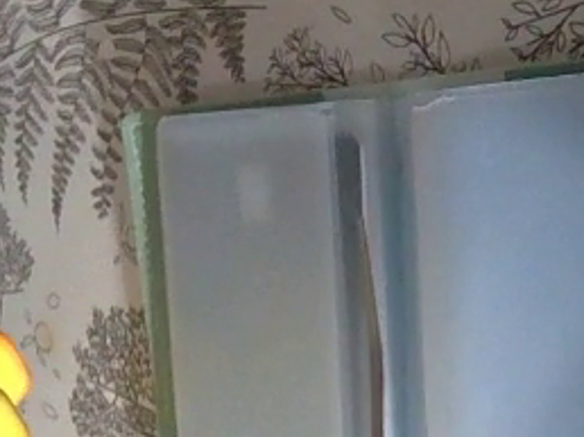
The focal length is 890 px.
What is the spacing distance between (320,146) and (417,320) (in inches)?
1.47

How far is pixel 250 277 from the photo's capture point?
181 millimetres

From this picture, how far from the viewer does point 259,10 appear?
19.0 centimetres

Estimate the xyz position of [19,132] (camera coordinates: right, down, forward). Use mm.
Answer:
(-77, -24, 264)

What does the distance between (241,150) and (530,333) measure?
2.85 inches

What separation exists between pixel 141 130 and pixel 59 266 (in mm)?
64

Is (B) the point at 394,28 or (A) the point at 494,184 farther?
(B) the point at 394,28

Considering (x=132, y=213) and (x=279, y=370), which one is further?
(x=132, y=213)

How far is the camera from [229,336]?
18.8cm

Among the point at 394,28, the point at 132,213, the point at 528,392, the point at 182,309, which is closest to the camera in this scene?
the point at 528,392

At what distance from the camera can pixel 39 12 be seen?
0.25 m

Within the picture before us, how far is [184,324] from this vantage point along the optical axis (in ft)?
0.65

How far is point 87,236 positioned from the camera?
0.24m

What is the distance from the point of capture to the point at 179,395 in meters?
0.20

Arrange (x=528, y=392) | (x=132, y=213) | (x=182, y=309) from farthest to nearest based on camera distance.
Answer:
(x=132, y=213), (x=182, y=309), (x=528, y=392)

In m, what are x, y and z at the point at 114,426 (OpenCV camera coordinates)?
(-0.049, 0.057, 0.243)

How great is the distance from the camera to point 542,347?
134 mm

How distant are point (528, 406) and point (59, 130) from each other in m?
0.16

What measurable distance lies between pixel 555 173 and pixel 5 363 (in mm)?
125

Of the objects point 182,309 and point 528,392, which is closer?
point 528,392

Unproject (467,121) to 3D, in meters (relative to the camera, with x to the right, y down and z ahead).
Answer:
(0.028, -0.015, 0.141)

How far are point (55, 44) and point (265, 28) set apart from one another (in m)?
0.08

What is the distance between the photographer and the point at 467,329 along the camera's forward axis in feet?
0.47
